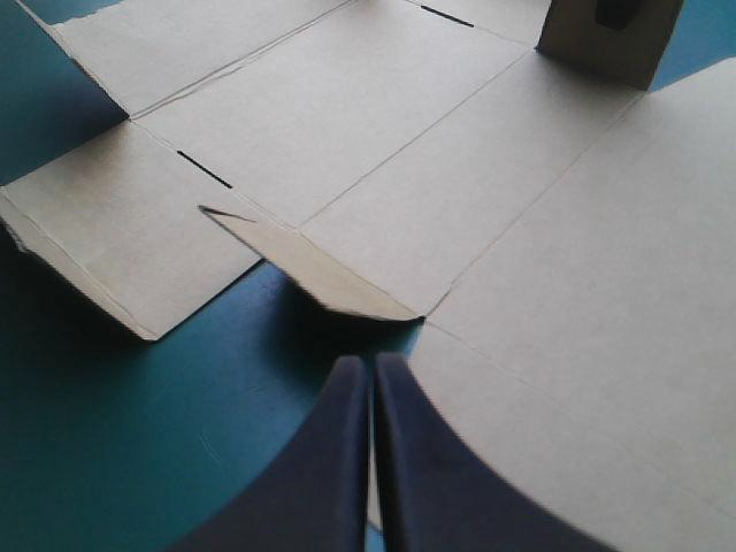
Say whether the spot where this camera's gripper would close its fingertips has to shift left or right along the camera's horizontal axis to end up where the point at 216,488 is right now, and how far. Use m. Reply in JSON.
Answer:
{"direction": "left", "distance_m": 0.067}

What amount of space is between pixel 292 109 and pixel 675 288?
0.949ft

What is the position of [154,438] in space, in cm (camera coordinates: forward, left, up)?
(27.2, 9.9, -9.1)

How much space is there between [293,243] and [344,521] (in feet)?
0.947

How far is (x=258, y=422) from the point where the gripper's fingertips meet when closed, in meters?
0.172

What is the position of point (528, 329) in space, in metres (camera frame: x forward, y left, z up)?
(0.303, -0.088, -0.043)

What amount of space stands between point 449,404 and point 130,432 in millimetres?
153

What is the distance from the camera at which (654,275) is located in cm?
32.3

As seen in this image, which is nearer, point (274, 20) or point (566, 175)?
point (566, 175)

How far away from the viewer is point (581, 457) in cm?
25.8

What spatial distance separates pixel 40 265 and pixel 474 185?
27.5cm

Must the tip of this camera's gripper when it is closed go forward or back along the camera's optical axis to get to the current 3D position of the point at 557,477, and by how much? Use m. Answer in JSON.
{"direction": "forward", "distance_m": 0.133}

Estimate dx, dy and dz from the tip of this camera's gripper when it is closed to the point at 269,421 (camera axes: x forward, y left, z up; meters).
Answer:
(0.155, 0.047, -0.052)

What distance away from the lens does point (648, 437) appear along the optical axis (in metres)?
0.263

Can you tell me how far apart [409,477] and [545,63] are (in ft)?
1.497

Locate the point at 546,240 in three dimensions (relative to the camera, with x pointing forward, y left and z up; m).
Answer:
(0.343, -0.110, 0.004)

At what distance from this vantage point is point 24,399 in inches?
11.35

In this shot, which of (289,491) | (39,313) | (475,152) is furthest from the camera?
(475,152)

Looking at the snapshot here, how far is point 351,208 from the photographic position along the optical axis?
367 millimetres

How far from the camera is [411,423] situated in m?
0.088

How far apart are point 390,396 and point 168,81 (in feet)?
1.453

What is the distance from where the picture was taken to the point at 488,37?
49.7 cm

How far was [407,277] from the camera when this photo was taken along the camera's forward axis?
12.95 inches

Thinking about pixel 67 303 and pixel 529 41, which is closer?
pixel 67 303

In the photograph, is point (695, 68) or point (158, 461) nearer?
point (158, 461)

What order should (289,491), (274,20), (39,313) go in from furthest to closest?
(274,20), (39,313), (289,491)

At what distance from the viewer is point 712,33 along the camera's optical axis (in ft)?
1.594
